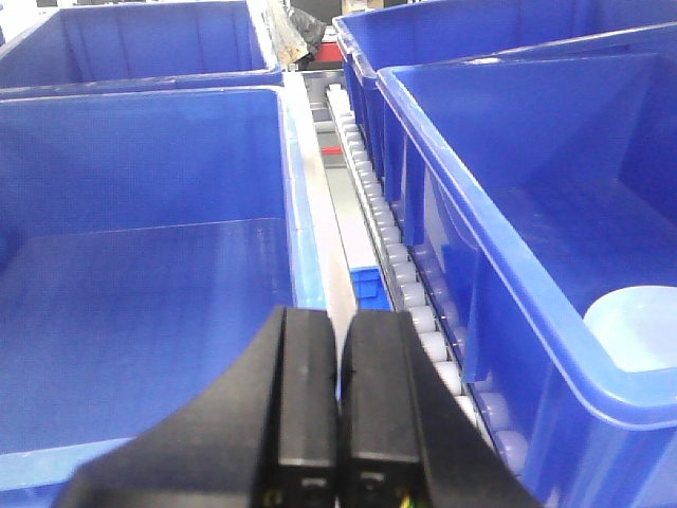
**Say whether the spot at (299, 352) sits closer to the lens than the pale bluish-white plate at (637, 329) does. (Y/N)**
Y

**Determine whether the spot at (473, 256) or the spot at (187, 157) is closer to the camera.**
the spot at (473, 256)

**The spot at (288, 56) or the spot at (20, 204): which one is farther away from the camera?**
the spot at (288, 56)

